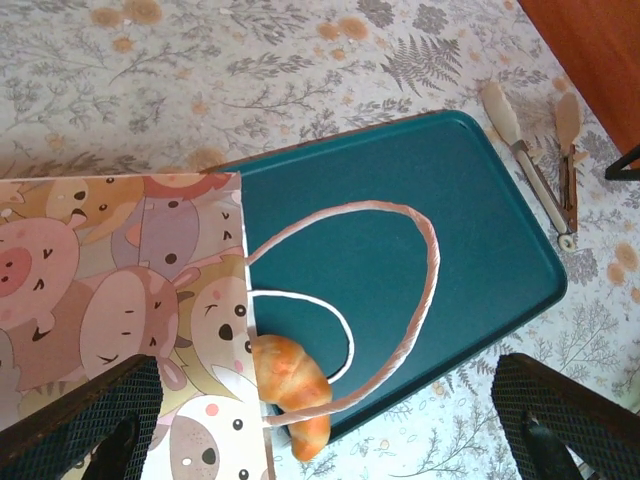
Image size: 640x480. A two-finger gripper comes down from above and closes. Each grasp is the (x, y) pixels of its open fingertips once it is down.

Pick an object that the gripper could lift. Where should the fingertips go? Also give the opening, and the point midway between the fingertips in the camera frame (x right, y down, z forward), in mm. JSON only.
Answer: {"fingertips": [[502, 151], [547, 156]], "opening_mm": 78, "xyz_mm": [277, -115, 523]}

